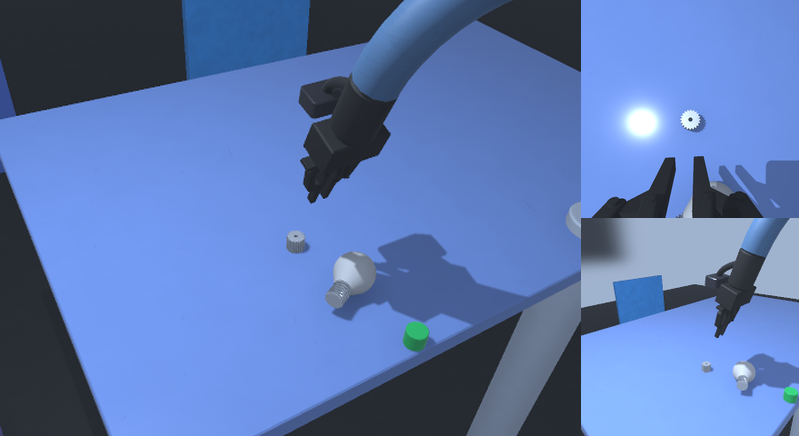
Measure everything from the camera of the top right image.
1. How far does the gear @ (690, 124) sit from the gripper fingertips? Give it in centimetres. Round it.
Around 11 cm.
